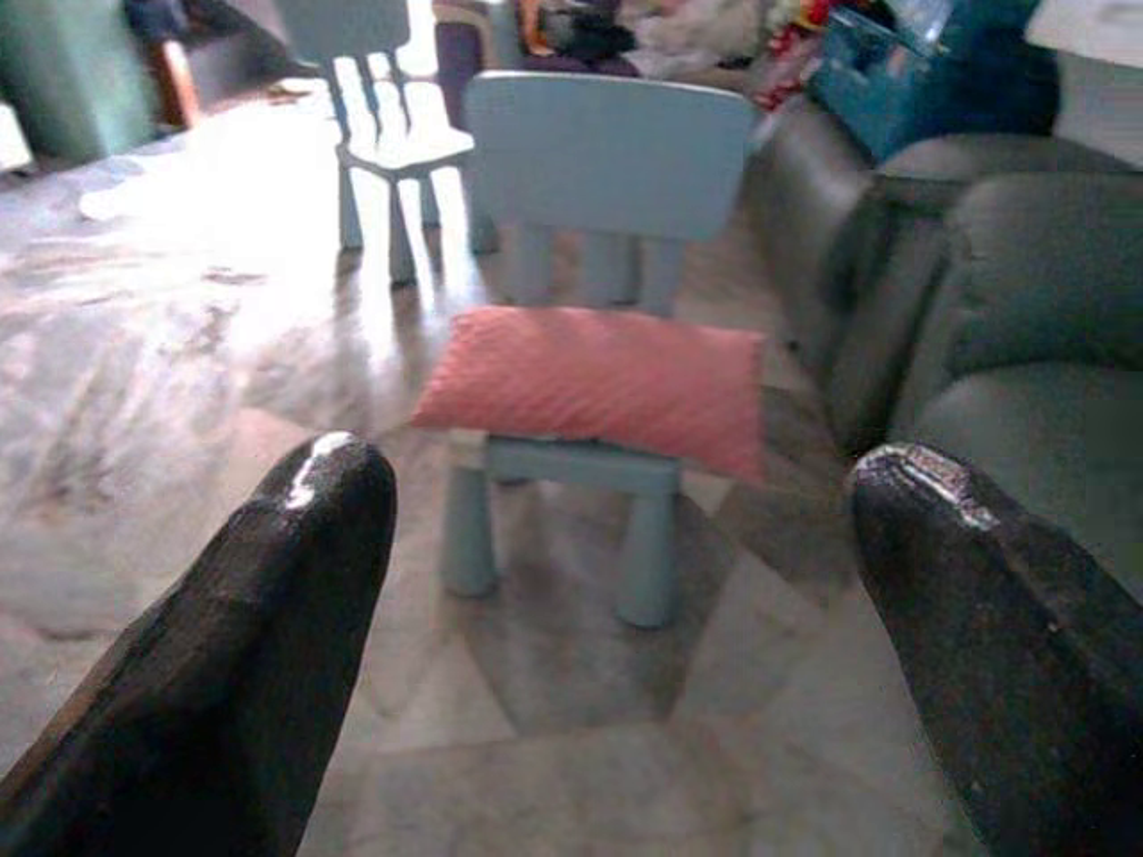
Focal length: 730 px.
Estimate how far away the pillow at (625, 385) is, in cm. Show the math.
Real span ≈ 38.3 cm
Opposite edges: (444, 355), (760, 408)
Apparent span = √((760 - 444)² + (408 - 355)²) = 320 px
Distance from the camera = focal length × real span / apparent span = 730 × 38.3 / 320 = 87.4 cm
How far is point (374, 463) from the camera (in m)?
0.10
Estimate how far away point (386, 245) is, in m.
1.67
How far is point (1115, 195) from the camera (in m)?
0.81
